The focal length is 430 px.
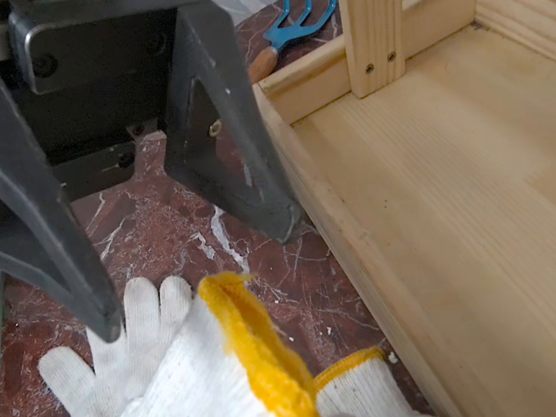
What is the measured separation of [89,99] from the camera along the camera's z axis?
0.15 meters

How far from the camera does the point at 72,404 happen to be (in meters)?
0.29

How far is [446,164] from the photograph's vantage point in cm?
34.1

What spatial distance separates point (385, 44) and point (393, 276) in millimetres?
225

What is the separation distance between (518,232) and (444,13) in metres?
0.22

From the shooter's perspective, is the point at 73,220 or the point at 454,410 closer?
the point at 73,220

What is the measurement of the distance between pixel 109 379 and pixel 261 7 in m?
0.56

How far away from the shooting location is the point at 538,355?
24.2 cm

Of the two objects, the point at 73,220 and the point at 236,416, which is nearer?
the point at 236,416

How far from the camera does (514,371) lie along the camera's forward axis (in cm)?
24.0

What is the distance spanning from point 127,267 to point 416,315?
0.26 m

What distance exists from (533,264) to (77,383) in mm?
317

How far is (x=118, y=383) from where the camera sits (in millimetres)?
286

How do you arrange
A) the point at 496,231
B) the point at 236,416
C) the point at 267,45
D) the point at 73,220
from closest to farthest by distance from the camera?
the point at 236,416 → the point at 73,220 → the point at 496,231 → the point at 267,45

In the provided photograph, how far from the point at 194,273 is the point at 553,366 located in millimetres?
241

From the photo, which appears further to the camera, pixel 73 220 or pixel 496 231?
pixel 496 231

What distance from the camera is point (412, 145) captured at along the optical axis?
363mm

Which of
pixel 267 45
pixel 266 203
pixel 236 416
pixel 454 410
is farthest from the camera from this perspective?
pixel 267 45

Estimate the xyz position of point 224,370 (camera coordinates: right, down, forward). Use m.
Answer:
(-0.012, 0.033, 0.089)

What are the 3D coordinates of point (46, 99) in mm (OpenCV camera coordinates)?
(-80, -35, 139)

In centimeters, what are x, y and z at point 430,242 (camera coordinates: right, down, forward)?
(9.9, 2.3, 30.2)

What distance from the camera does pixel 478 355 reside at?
249mm

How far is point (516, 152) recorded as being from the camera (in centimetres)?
33.0
